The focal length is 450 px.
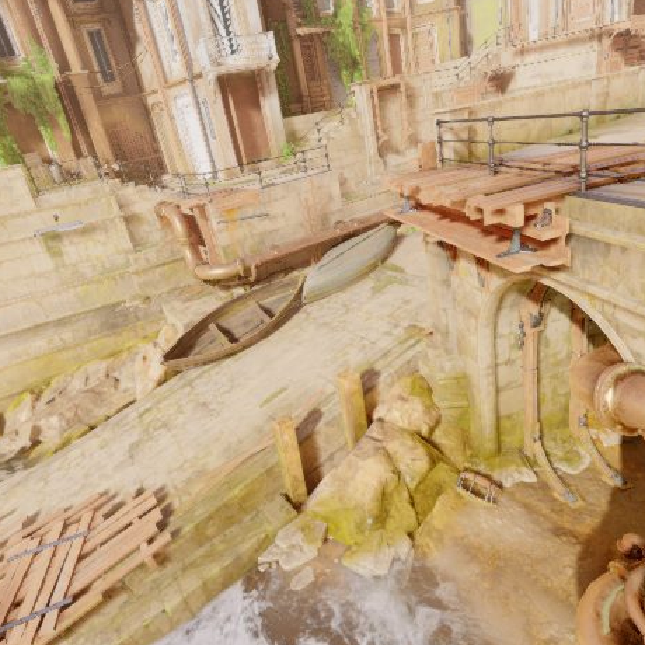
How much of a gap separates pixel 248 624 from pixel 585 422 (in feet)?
26.9

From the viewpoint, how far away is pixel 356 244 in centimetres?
1635

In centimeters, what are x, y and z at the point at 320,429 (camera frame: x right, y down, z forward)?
(-5, 244, 1050)

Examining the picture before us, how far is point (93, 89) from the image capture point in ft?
71.8

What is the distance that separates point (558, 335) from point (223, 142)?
55.1 feet

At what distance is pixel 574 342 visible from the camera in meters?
9.57

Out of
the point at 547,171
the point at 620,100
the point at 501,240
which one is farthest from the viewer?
the point at 620,100

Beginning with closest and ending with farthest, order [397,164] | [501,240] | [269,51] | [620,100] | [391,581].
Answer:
[501,240]
[391,581]
[620,100]
[269,51]
[397,164]

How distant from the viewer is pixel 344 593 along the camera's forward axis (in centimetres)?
876

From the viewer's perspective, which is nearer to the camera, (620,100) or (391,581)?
(391,581)

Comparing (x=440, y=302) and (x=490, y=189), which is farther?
(x=440, y=302)

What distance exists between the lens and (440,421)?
425 inches

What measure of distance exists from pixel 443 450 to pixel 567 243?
6017 millimetres

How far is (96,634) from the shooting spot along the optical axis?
27.8 feet

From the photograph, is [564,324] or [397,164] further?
[397,164]

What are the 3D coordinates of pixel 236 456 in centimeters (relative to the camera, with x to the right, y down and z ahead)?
(-203, 312, 1074)

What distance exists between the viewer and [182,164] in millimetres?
22552

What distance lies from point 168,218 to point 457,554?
14.2m

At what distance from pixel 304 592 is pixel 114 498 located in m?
5.11

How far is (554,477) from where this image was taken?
974 centimetres

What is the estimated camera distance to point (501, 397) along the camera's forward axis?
9.78 metres

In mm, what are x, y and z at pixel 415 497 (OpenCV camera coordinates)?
(1958, 3636, 9639)

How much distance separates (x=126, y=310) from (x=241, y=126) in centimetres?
1029
